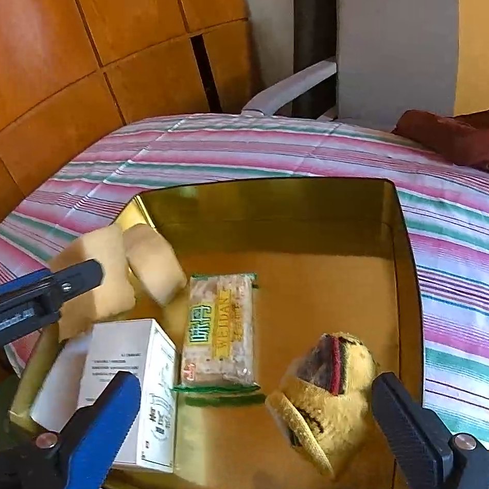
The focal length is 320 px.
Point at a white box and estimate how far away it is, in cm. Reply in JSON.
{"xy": [155, 397], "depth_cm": 18.1}
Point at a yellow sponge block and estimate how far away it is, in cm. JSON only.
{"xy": [153, 265], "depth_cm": 23.8}
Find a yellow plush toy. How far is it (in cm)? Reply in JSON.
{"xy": [328, 404], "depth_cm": 15.0}
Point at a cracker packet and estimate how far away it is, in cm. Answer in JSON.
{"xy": [220, 332], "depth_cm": 22.5}
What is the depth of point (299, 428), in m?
0.147
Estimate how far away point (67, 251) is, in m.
0.216
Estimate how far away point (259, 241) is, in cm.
30.8
